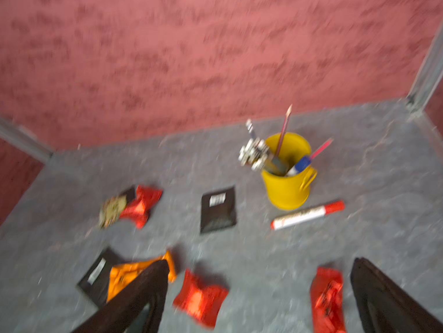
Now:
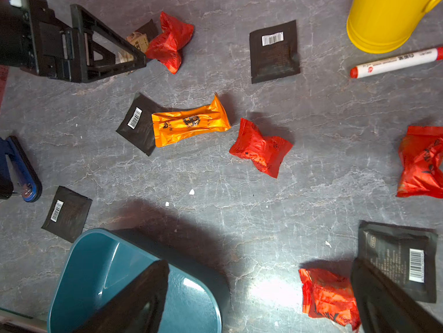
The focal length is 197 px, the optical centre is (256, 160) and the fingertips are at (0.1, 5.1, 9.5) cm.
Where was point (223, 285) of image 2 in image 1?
out of view
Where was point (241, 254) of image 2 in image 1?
out of view
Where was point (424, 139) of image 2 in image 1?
[323, 281]
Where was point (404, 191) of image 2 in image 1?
out of view
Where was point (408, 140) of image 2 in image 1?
[315, 281]
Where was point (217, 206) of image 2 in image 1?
out of view
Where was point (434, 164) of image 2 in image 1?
[334, 306]
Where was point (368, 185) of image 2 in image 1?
[293, 329]
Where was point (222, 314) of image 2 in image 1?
out of view
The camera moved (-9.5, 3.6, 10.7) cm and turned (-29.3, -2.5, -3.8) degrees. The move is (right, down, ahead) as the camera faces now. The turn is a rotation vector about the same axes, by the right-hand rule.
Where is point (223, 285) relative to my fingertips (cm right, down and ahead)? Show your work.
Same point in image 1: out of view, so can't triangulate
Depth by eye ≈ 27.6 cm
Right of the camera ≈ -4.7 cm
Down from the camera ≈ 16.4 cm
Offset = (right, down, depth) − fingertips = (-4.7, 16.4, 27.6) − (0.1, 5.1, 9.5) = (-4.8, 11.3, 18.1) cm
Between the fingers? no
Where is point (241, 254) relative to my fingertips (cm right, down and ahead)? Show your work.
Same point in image 1: out of view, so can't triangulate
Depth by eye ≈ 29.7 cm
Right of the camera ≈ -2.3 cm
Down from the camera ≈ 13.3 cm
Offset = (right, down, depth) − fingertips = (-2.3, 13.3, 29.7) − (0.1, 5.1, 9.5) = (-2.4, 8.2, 20.2) cm
Between the fingers? no
